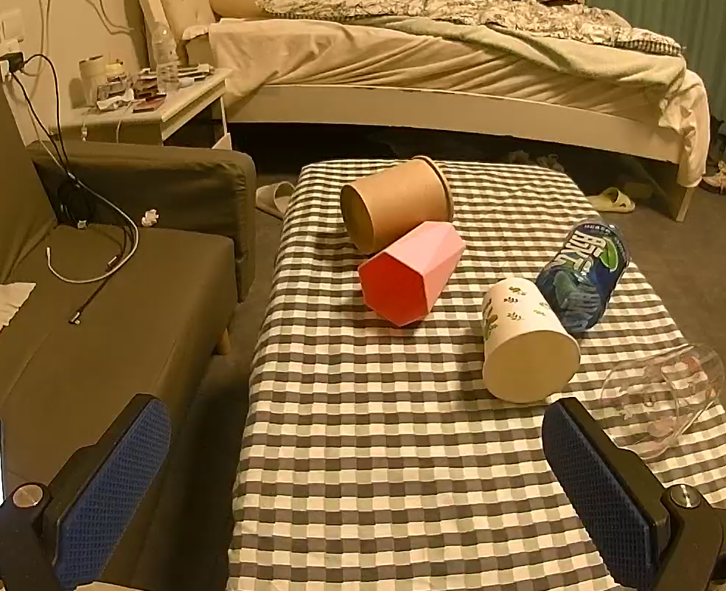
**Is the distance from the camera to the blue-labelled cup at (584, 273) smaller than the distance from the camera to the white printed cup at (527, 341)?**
no

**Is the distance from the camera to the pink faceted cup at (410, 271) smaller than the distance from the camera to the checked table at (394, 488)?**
no

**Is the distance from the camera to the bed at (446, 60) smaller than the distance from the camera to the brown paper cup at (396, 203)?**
no

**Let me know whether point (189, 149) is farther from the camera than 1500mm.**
no

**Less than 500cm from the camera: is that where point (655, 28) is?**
yes

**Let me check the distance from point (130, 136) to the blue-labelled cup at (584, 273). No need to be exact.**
106cm

